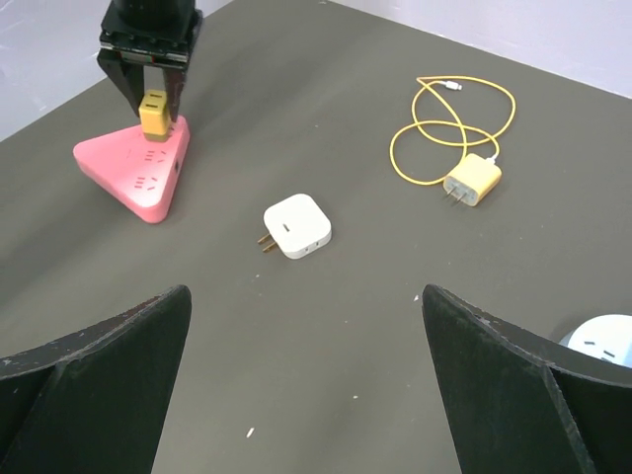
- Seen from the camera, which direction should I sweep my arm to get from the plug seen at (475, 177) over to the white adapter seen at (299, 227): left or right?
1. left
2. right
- 1
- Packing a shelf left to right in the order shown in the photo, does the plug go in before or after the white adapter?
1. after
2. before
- 1
